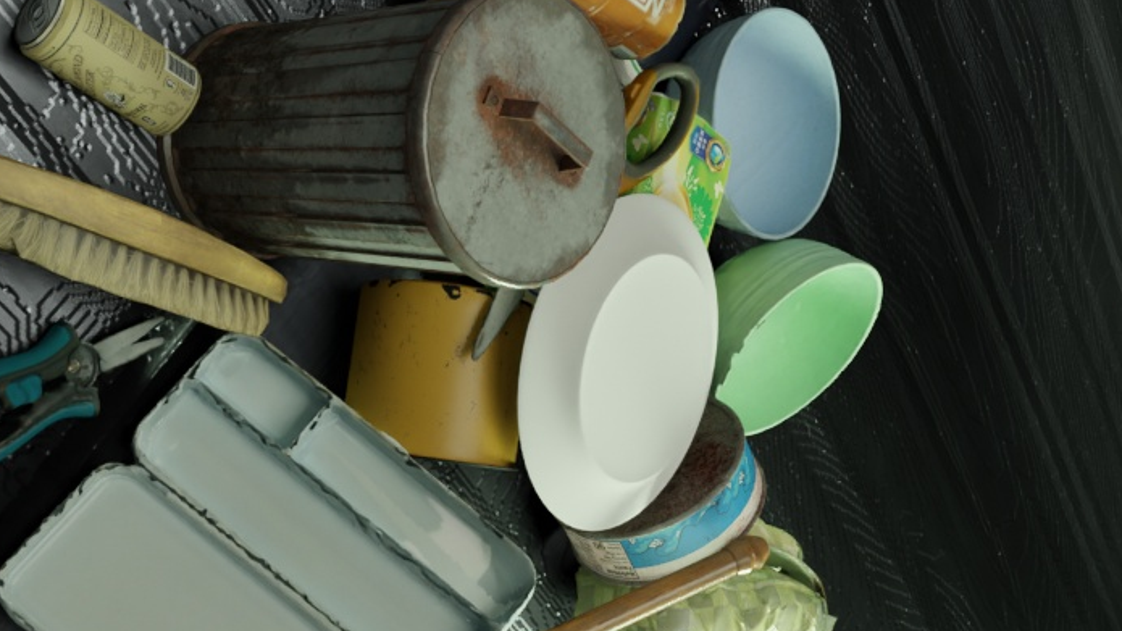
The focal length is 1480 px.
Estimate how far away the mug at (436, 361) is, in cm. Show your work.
Opposite edges: (436, 280), (436, 459)
Actual span ≈ 9.8 cm
Apparent span = 459 - 280 = 179 px
Distance from the camera = focal length · actual span / apparent span = 1480 · 9.8 / 179 = 81.0 cm
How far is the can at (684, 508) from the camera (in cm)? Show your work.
Opposite edges: (580, 565), (742, 423)
Actual span ≈ 13.5 cm
Apparent span = √((742 - 580)² + (565 - 423)²) = 215 px
Distance from the camera = focal length · actual span / apparent span = 1480 · 13.5 / 215 = 92.9 cm
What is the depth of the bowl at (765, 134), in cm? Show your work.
Opposite edges: (746, 14), (797, 234)
Actual span ≈ 15.2 cm
Apparent span = √((797 - 746)² + (234 - 14)²) = 226 px
Distance from the camera = focal length · actual span / apparent span = 1480 · 15.2 / 226 = 99.5 cm
